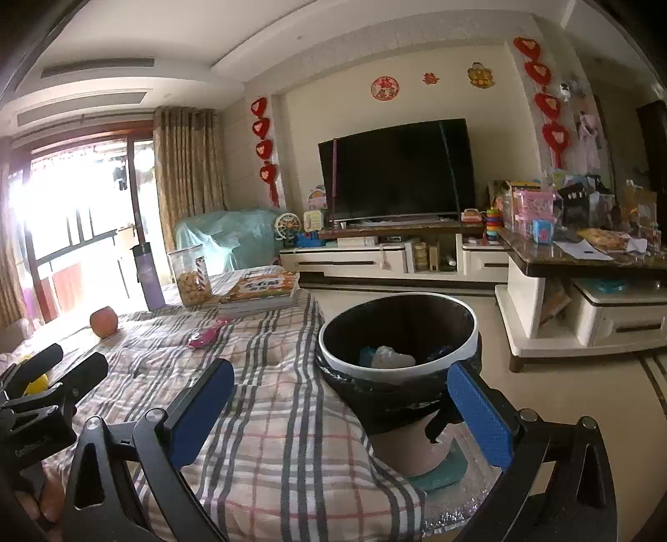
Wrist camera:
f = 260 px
> Would the lined wastebasket at (x=398, y=333) be more than 24 cm from the camera in this shot? Return a boolean.
True
> What distance separates point (x=464, y=172) from the camera?
Depth: 147 cm.
> For this image, determine the depth of point (x=462, y=282).
Close to 160 cm.
> How far away does point (x=160, y=202) sit from the point where this was shot?
Roughly 208 cm.
> How far does the camera sit from point (x=234, y=178)?
About 274 cm from the camera.
> depth of point (x=541, y=244)
Around 79 cm.
> camera to point (x=316, y=236) longer than camera to point (x=434, y=430)? Return a boolean.
True
> how far between the lined wastebasket at (x=398, y=333) and point (x=462, y=282)
About 141 cm apart.
